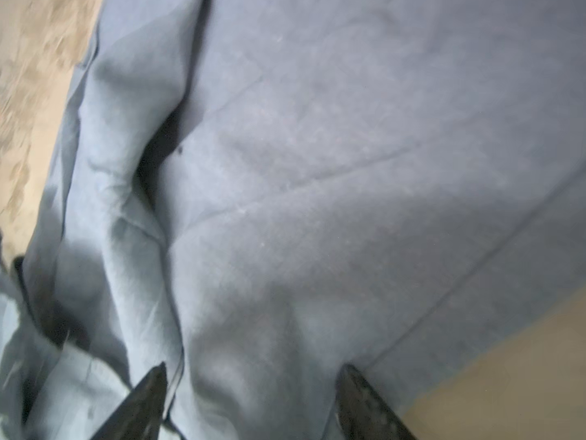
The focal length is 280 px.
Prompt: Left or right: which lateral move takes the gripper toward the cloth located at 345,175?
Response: Right

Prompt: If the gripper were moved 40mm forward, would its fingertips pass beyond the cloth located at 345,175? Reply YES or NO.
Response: YES

